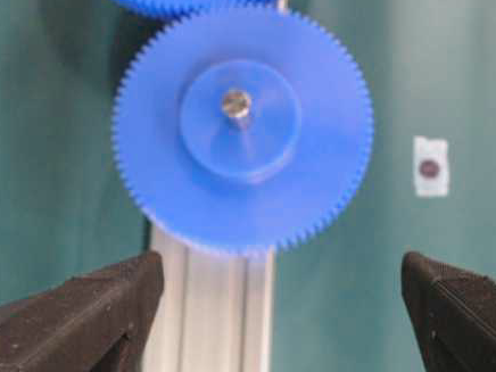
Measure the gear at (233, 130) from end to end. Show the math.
True size ≈ 12.0 cm
Edge pixels: (114, 130), (372, 130)
Apparent size = 372 − 114 = 258 px
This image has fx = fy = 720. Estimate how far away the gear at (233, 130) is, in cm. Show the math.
Depth = focal length × true size ÷ apparent size = 720 × 12.0 ÷ 258 = 33.5 cm
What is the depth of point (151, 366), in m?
0.356
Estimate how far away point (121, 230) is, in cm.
37.7
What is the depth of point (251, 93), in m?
0.329
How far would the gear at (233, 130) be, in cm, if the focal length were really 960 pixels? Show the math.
Depth = focal length × true size ÷ apparent size = 960 × 12.0 ÷ 258 = 44.7 cm
